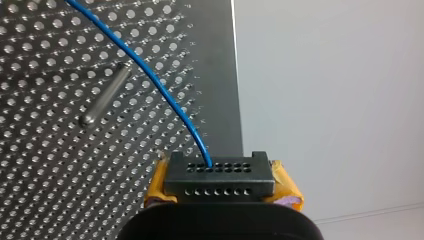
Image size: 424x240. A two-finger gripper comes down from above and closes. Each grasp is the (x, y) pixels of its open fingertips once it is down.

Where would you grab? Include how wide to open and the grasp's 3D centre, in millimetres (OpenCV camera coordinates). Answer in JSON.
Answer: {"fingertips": [[62, 94], [128, 119]], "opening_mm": 53, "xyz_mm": [-94, -17, 242]}

